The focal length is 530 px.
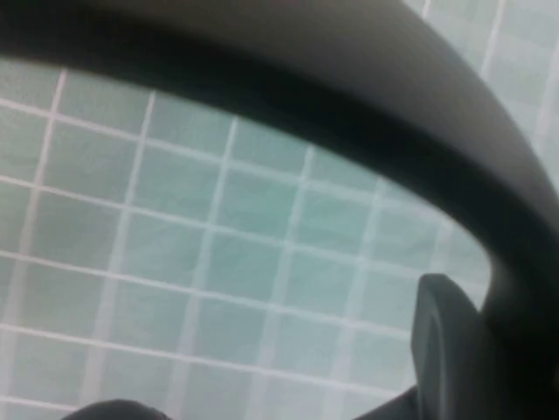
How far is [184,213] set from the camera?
29.0 cm

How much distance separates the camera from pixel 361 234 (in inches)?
11.64

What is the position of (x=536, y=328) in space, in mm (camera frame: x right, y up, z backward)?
(41, -17, -83)

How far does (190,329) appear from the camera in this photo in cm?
29.2

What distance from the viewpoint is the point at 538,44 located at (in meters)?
0.30

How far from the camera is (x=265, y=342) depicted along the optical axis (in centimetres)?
29.4

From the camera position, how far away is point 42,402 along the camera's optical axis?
0.29m

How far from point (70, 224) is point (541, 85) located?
0.27 metres

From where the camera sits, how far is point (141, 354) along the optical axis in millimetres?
291

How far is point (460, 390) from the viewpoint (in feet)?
0.24

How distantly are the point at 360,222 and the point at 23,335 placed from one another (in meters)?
0.19

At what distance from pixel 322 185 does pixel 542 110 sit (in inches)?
5.18

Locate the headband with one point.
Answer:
[367, 105]

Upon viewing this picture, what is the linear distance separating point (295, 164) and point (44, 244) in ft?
0.47

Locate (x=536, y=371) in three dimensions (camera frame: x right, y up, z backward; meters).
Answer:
(0.040, -0.024, -0.081)
